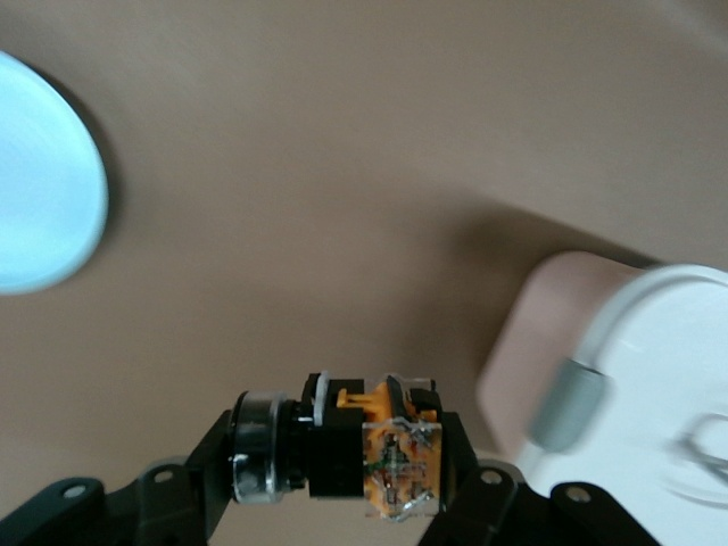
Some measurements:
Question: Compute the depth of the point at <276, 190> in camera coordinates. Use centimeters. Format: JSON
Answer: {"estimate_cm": 37.5}

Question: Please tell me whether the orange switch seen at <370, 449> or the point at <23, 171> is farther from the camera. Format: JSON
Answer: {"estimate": "point at <23, 171>"}

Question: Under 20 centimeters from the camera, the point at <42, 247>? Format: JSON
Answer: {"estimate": false}

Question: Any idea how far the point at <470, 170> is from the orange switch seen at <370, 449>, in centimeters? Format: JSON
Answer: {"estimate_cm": 30.9}

